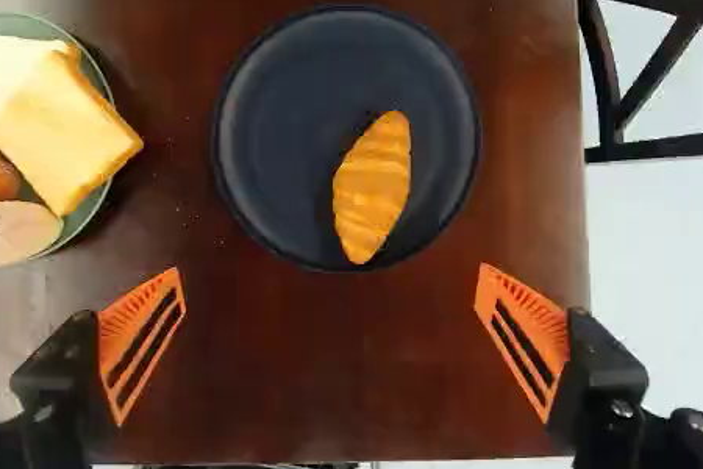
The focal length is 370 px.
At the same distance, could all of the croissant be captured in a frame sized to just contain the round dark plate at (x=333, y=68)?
yes
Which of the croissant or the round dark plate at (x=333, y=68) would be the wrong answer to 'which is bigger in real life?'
the croissant
